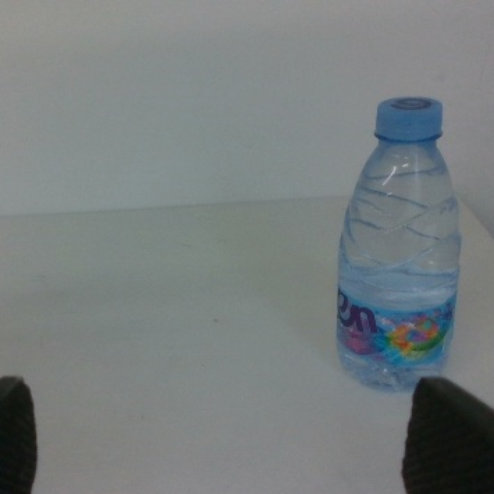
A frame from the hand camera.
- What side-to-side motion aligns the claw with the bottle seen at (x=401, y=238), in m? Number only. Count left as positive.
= -0.106
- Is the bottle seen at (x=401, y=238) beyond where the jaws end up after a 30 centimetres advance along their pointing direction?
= no
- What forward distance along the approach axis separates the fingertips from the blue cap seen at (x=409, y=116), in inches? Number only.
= 8.5
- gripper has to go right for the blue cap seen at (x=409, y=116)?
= yes
